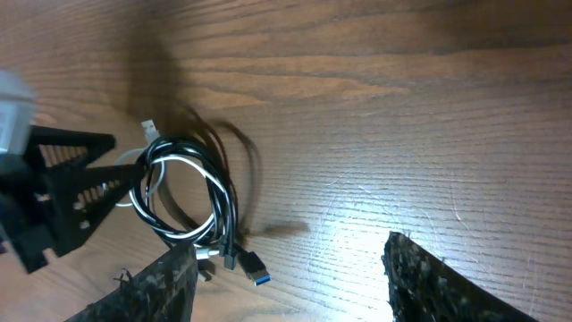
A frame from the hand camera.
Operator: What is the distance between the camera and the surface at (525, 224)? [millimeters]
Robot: around 165 millimeters
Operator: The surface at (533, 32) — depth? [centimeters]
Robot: around 15.0 centimeters
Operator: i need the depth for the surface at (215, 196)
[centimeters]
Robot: around 25.1 centimeters
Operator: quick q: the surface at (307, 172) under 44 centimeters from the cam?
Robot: yes
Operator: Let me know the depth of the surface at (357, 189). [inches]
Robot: around 8.2 inches
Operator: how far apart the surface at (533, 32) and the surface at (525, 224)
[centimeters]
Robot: around 10.5 centimeters
